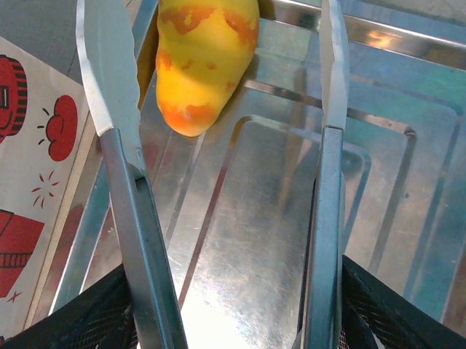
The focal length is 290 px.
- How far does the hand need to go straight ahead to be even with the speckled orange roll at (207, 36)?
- 95 mm.
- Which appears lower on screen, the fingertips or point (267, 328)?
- Point (267, 328).
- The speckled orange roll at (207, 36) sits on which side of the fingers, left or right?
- Left.
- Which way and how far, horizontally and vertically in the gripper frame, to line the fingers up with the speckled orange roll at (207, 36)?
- Left: 16 mm; up: 67 mm.
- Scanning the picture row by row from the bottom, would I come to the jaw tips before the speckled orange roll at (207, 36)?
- Yes.
